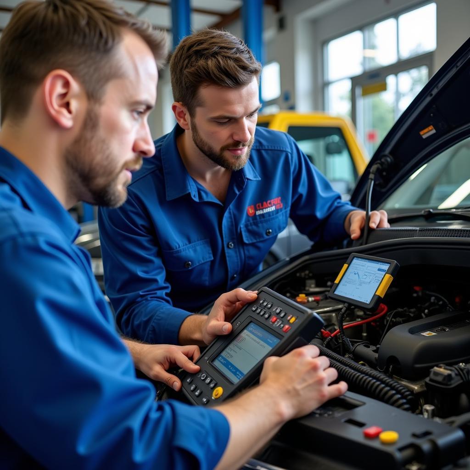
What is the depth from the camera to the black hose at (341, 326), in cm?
126.5
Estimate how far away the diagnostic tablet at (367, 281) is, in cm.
127.4
